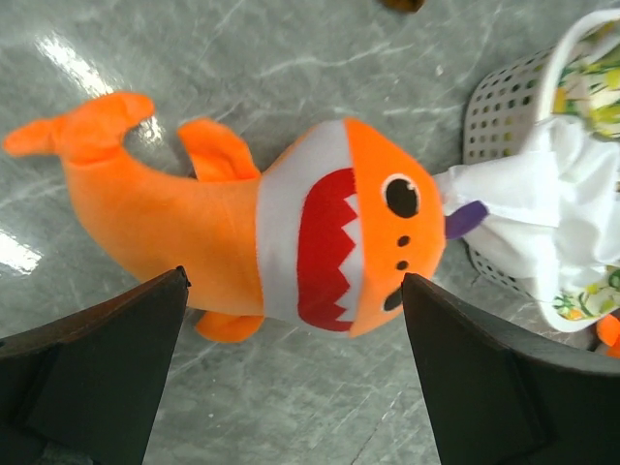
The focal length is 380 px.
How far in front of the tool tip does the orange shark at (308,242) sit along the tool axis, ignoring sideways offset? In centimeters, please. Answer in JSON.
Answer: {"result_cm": 2.6}
